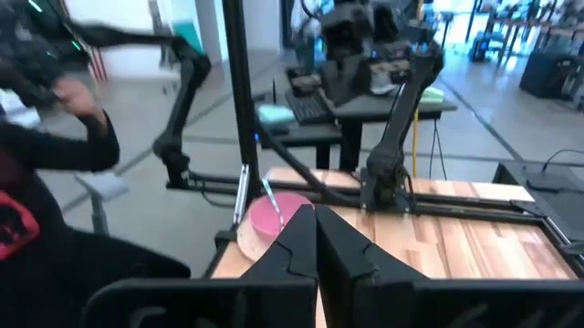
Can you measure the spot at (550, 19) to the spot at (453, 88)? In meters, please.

Approx. 1.64 m

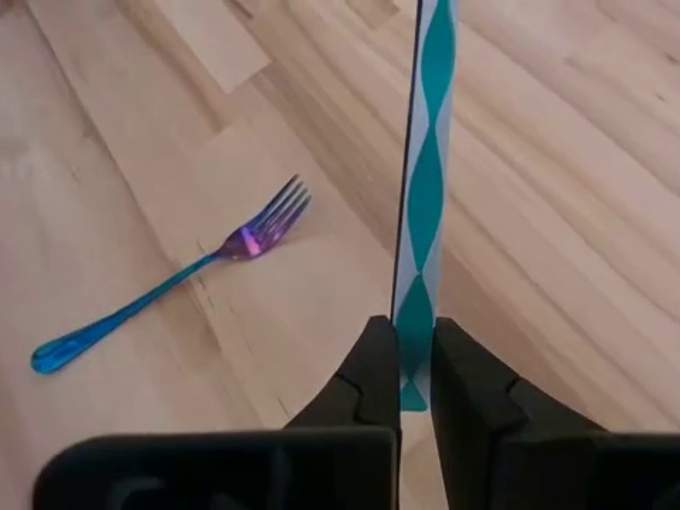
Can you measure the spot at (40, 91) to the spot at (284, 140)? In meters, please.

Approx. 0.23 m

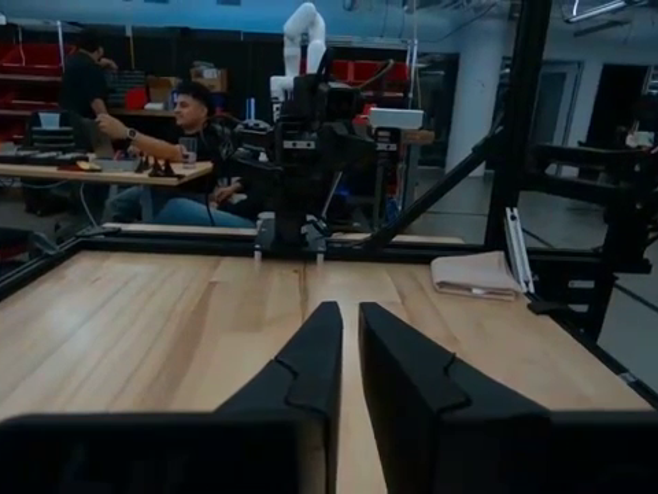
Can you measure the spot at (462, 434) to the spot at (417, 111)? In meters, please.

Approx. 2.57 m

